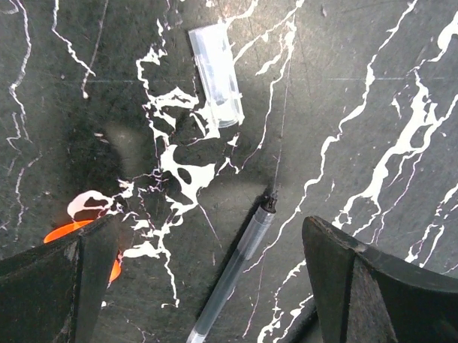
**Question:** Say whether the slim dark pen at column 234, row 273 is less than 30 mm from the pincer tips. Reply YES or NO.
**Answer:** NO

